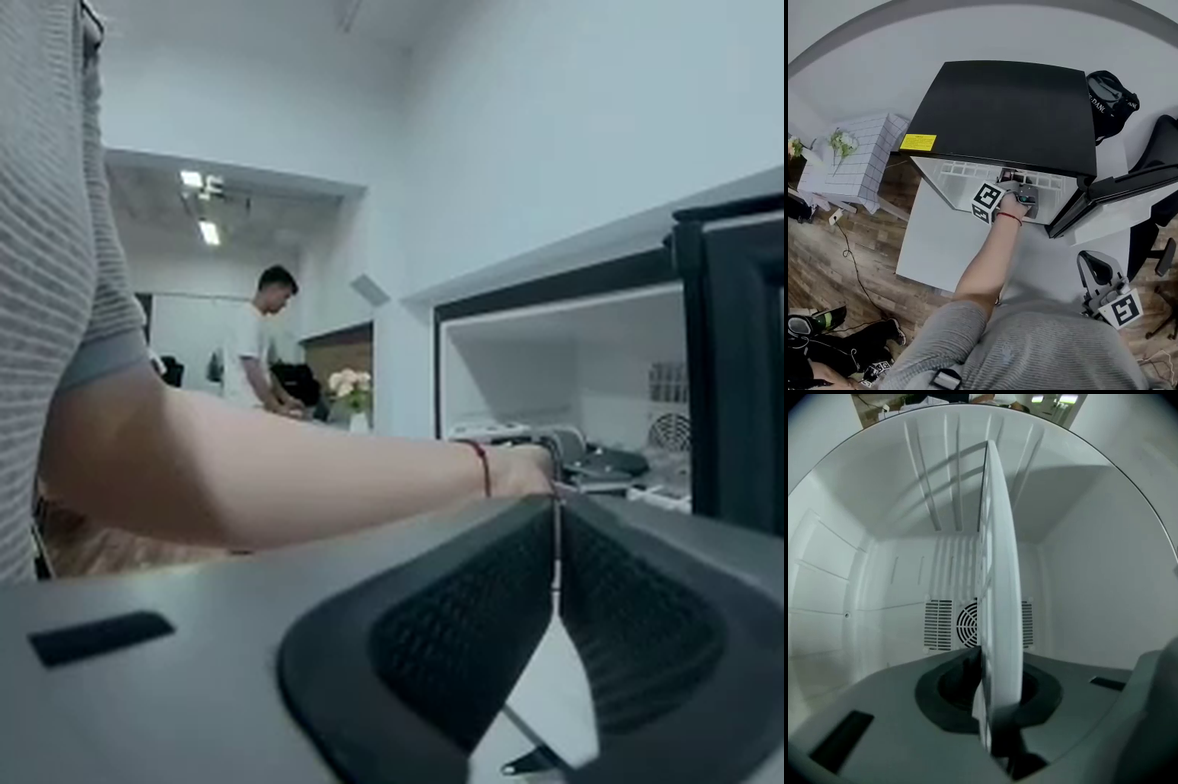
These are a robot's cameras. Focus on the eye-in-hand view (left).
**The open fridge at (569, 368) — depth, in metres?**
0.568 m

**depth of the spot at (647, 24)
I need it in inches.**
25.1 in

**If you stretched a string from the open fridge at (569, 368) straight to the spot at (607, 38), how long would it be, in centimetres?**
92.0 cm

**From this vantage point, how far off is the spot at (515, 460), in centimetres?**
28.9 cm

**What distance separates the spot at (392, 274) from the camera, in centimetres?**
237.0 cm

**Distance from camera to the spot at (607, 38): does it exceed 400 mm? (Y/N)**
Y

